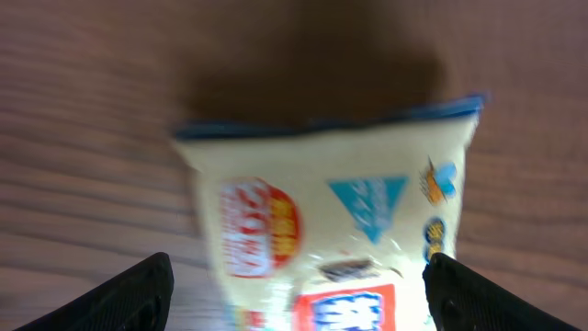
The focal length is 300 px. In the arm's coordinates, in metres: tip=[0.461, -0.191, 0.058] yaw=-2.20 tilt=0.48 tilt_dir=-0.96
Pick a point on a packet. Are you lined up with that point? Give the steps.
Packet: at (329, 199)
Where the gripper would land: (279, 242)
Offset right in the picture ≈ 0.020 m
Offset up in the picture ≈ 0.020 m
Picture right, in the arm's axes = (cos(yaw), sin(yaw)) = (cos(-2.20), sin(-2.20)) = (-0.589, -0.808)
Picture up, in the arm's axes = (-sin(yaw), cos(yaw)) = (0.808, -0.589)
Move = offset right · picture right + offset up · picture up = 0.020 · (-0.589, -0.808) + 0.020 · (0.808, -0.589) = (0.004, -0.028) m
New position = tip + move = (0.461, -0.191) + (0.004, -0.028) = (0.465, -0.219) m
Distance to move = √(0.004² + (-0.028)²) = 0.028 m
Lined up (within 0.02 m)? 0.028 ≥ 0.02, so no
